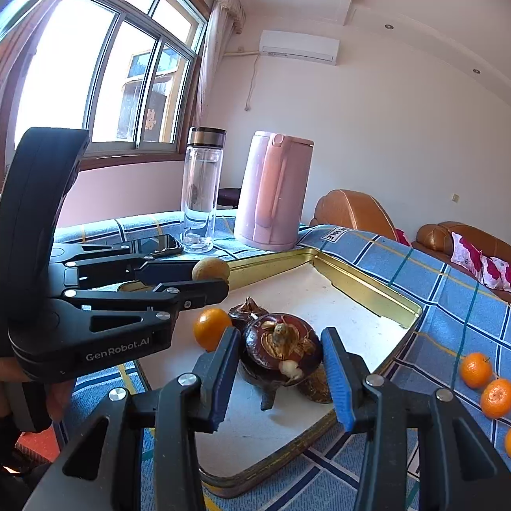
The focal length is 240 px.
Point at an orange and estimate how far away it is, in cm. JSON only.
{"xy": [213, 320], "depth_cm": 20.2}
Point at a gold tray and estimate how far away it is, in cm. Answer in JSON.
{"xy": [369, 292], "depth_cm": 31.3}
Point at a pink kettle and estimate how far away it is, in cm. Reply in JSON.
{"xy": [279, 160], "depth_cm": 35.2}
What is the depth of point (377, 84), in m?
1.82
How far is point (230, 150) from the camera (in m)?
2.32
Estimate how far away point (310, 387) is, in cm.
17.0
